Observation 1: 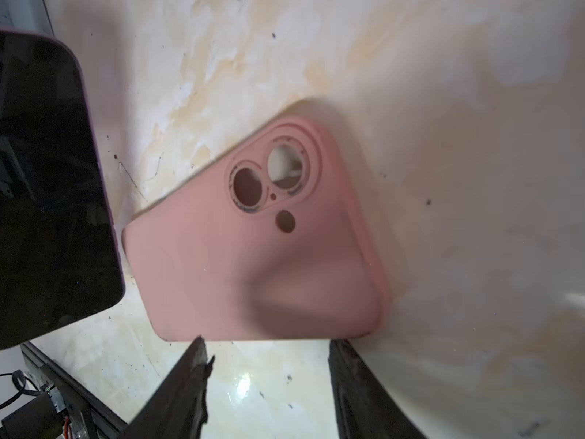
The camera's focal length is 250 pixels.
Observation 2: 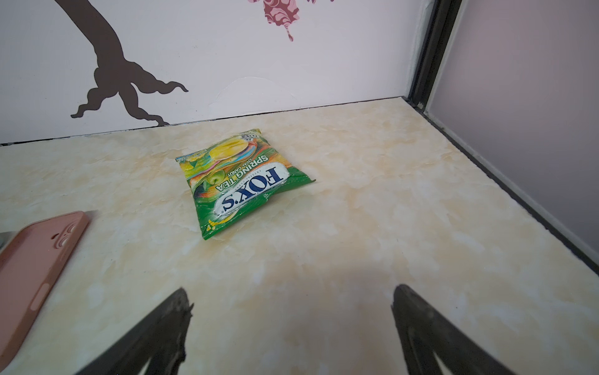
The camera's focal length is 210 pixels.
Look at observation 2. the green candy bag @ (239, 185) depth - 0.246 meters
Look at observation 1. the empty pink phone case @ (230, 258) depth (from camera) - 0.107 meters
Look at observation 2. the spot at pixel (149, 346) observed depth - 0.070 meters
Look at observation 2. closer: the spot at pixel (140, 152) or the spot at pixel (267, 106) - the spot at pixel (140, 152)
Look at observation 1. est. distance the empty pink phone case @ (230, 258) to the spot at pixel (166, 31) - 0.102 meters
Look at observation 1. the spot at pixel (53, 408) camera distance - 0.318 meters
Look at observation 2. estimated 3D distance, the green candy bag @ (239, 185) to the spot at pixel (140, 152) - 0.236 meters
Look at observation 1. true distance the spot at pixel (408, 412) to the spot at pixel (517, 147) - 0.086 meters
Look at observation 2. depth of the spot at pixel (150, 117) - 0.459 meters
